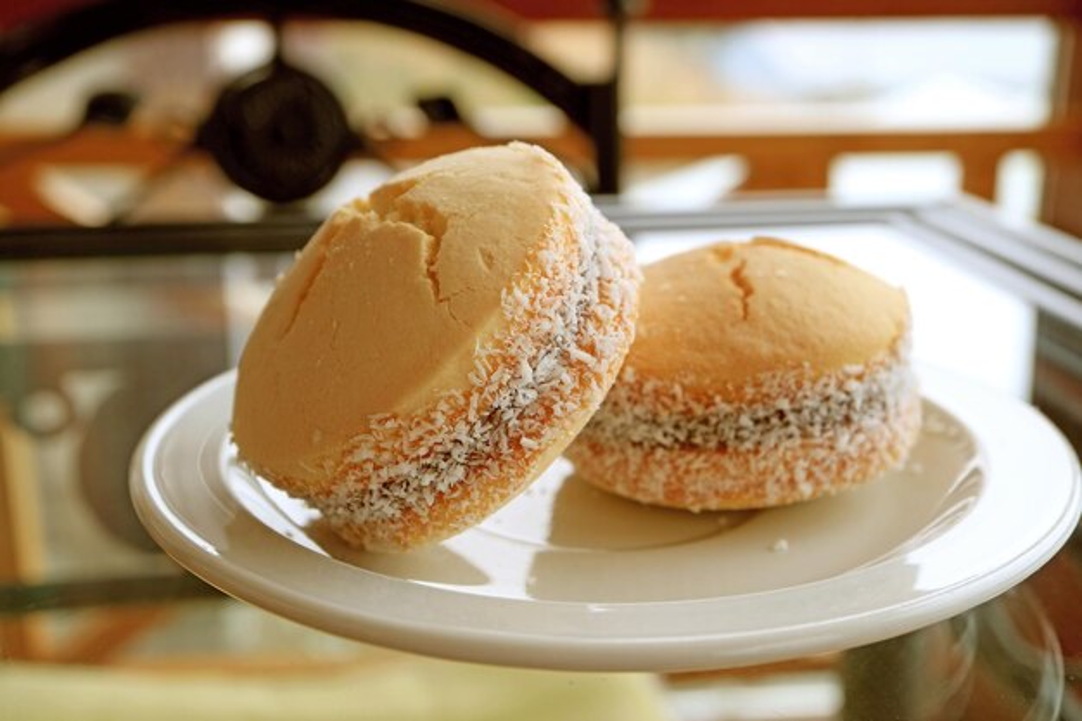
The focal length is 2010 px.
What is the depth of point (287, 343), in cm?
35.6
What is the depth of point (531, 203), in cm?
34.7
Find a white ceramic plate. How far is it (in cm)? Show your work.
Pixel: (636, 552)
Edges: (180, 559), (1065, 538)
Apparent size = √((1065 - 180)² + (559 - 538)²) = 885 px
Actual size ≈ 15.3 cm
Distance from the camera = focal length × actual size / apparent size = 2010 × 15.3 / 885 = 34.7 cm
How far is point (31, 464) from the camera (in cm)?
43.2
